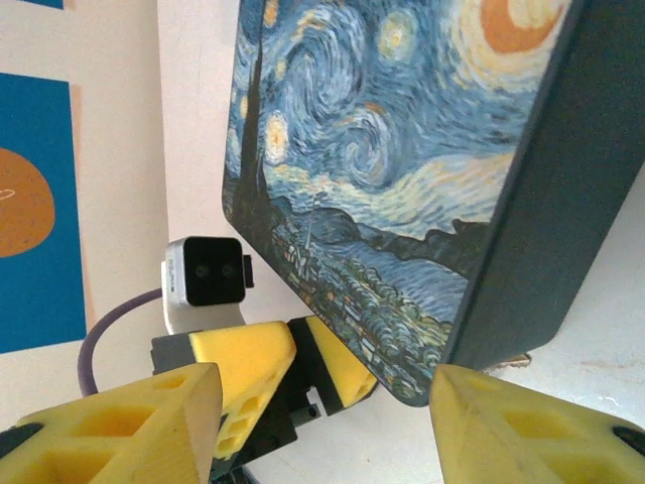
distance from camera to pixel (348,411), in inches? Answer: approx. 10.6 inches
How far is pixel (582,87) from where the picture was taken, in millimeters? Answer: approx. 86 millimeters
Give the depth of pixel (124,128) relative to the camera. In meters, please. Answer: approx. 0.660 meters
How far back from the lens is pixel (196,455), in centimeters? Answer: approx. 7.8 centimeters
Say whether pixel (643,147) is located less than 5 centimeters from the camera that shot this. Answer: no
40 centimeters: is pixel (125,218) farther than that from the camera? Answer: yes
